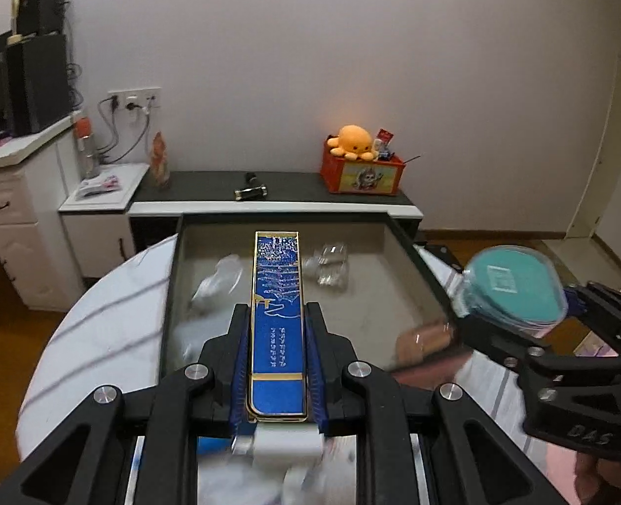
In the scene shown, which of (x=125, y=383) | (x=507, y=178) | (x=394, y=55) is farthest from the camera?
(x=507, y=178)

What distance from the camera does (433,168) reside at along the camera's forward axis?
1552 mm

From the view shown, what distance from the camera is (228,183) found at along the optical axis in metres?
1.194

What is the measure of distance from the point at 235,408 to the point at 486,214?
2.226m

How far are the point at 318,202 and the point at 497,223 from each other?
5.231 ft

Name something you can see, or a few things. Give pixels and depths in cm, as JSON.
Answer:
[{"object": "low dark cabinet", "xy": [281, 191], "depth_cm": 120.4}, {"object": "pink storage box", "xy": [409, 304], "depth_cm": 35.4}, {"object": "white block", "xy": [281, 443], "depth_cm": 18.4}, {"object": "white packet", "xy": [217, 285], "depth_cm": 27.4}]

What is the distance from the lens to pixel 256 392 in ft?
0.294

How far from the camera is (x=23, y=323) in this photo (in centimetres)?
84.8

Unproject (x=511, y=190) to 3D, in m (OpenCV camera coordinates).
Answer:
(1.462, -0.408, 1.804)

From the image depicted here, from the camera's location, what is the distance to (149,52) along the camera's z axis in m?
0.895

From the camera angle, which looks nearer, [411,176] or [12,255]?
[12,255]

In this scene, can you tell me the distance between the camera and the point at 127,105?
0.993 metres

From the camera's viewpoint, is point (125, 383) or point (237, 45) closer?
point (125, 383)

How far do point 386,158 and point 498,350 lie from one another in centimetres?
128.0

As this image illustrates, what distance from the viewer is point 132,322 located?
0.272m

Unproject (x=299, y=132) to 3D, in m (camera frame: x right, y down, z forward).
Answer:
(-0.042, -0.532, 1.276)

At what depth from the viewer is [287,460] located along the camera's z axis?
0.610 feet

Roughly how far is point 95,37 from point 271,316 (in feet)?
4.586
